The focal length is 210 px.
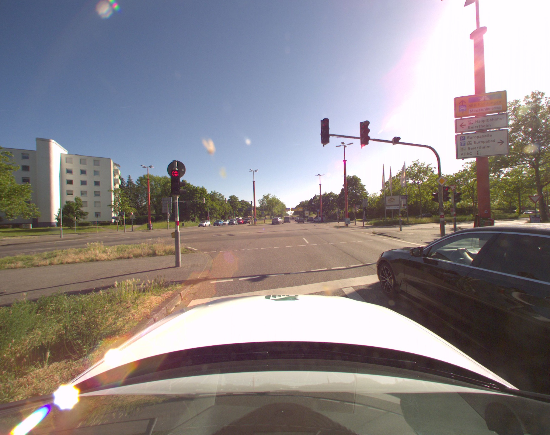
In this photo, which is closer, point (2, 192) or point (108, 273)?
point (108, 273)

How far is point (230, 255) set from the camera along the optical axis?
8.92 meters

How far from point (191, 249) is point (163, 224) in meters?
50.1

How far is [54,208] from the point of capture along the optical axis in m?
48.4

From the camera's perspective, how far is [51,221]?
4800 cm

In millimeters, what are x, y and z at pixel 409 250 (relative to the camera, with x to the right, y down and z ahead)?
(1888, 485, 2974)

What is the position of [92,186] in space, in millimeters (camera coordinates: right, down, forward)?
(-49868, -7831, 55050)

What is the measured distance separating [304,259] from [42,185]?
2704 inches

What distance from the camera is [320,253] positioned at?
8957 mm

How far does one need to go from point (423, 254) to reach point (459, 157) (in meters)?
9.81

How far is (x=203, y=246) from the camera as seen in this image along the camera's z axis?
12066 mm

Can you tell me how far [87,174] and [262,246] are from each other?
66949 millimetres

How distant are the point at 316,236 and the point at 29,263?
1510cm

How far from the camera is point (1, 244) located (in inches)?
758

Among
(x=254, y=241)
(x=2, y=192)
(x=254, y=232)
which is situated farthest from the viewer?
(x=2, y=192)

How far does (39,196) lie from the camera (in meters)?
47.1

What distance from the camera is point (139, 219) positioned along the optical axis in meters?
57.0

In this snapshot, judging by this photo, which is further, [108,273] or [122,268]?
[122,268]

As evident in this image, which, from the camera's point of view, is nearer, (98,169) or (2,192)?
(2,192)

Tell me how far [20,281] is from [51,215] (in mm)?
62710

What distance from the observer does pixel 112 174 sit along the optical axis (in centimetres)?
5943

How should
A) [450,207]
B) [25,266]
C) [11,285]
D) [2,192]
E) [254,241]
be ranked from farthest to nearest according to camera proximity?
1. [450,207]
2. [2,192]
3. [254,241]
4. [25,266]
5. [11,285]

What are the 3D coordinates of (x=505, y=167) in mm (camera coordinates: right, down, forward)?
(25710, -5396, 23325)
